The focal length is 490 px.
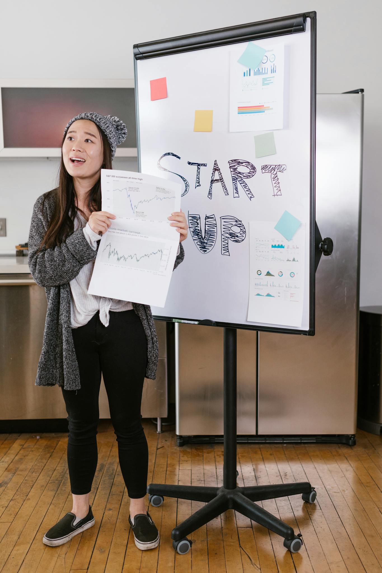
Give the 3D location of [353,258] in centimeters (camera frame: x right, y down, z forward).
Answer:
(79, -14, 237)

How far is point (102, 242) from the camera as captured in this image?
153cm

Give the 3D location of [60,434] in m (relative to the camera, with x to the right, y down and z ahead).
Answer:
(-0.70, 0.79, 2.62)

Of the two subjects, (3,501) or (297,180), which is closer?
(297,180)

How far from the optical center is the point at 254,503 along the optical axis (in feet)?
5.85

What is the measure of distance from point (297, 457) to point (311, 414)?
0.23 meters

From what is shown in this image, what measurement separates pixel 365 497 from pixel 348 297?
0.91 metres

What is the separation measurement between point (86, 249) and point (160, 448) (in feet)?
4.39

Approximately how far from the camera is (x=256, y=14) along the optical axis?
2.83 meters

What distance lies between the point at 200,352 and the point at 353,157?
1.18 m

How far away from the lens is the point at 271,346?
2.43m

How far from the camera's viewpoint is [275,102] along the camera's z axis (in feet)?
4.90

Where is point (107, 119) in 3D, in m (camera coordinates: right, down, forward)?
(-0.27, -0.55, 1.60)

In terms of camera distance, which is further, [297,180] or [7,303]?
[7,303]

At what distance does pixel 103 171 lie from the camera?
4.87 feet

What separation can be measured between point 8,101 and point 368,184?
6.85 ft

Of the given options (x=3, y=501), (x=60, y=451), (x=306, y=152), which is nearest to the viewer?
(x=306, y=152)

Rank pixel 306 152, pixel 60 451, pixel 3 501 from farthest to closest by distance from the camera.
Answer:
pixel 60 451, pixel 3 501, pixel 306 152

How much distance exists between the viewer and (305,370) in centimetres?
243

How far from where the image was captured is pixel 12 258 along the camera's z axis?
2.79 m

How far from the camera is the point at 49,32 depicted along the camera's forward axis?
9.29ft

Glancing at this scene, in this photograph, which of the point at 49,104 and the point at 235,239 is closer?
the point at 235,239

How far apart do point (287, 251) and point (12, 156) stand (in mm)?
1781
